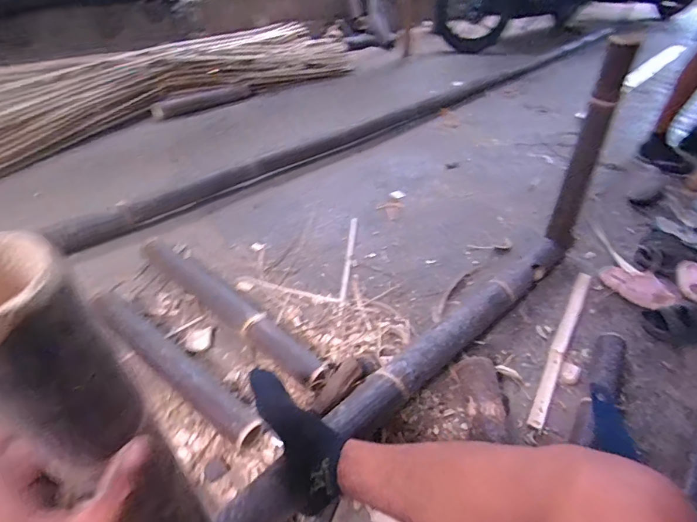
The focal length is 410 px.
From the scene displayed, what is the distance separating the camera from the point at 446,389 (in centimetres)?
90.2

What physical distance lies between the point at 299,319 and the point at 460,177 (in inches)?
34.60

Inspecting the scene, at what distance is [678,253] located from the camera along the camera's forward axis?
3.767 ft

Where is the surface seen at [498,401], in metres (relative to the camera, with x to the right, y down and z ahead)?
(0.286, 0.268, 0.786)

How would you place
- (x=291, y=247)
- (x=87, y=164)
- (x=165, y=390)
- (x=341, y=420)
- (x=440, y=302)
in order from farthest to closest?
(x=87, y=164), (x=291, y=247), (x=440, y=302), (x=165, y=390), (x=341, y=420)

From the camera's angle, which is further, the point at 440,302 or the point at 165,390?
the point at 440,302

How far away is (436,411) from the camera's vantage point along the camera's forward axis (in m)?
0.846

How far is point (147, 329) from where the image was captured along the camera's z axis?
849 millimetres

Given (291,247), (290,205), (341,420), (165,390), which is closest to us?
(341,420)

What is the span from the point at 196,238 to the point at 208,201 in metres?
0.143

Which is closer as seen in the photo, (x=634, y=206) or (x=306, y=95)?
(x=634, y=206)

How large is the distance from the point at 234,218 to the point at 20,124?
0.889m

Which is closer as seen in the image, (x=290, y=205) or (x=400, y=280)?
(x=400, y=280)

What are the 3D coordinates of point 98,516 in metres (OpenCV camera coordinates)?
(-0.161, 0.164, 0.265)

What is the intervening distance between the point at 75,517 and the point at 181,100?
1.786 metres

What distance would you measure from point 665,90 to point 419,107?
0.961 m

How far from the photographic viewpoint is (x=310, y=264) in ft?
3.671

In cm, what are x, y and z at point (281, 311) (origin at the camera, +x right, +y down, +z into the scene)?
(-16.7, 12.4, 102.4)

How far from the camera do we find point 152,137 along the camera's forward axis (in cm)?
159.7

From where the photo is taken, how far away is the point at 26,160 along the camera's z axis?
4.797ft

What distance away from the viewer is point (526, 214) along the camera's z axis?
133.5cm

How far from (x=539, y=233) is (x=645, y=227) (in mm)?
382

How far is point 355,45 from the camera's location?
2521 millimetres
